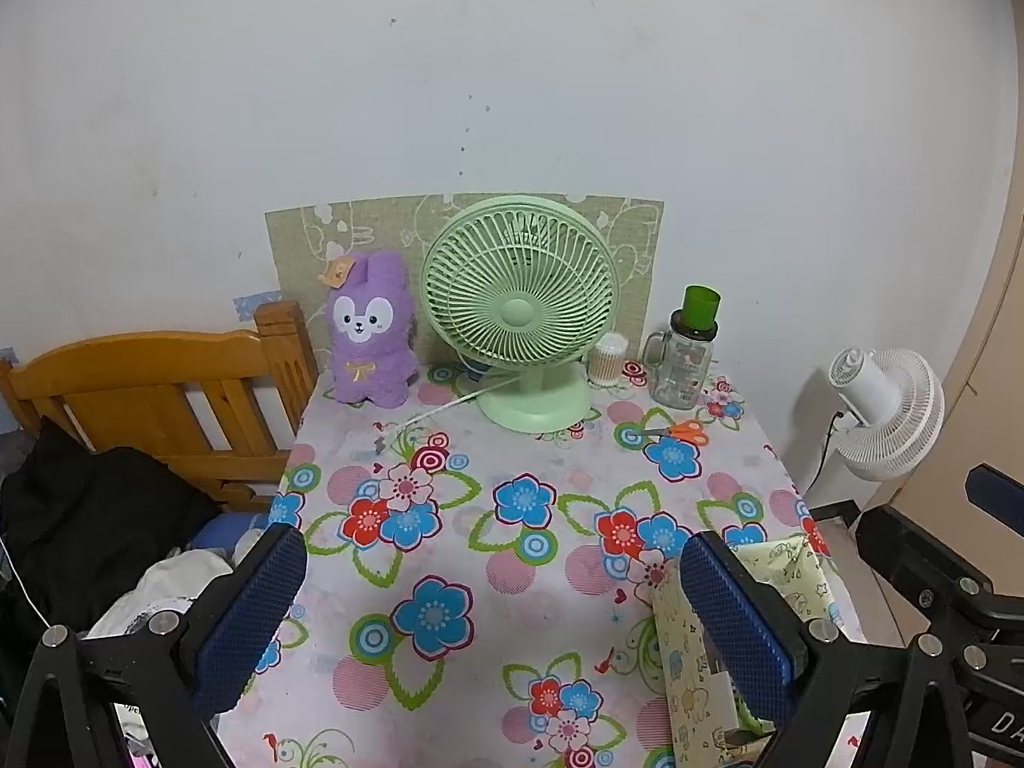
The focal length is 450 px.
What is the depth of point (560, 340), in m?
0.497
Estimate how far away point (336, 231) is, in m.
0.611
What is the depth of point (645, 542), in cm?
48.7
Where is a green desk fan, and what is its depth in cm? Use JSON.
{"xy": [520, 287], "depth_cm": 44.8}
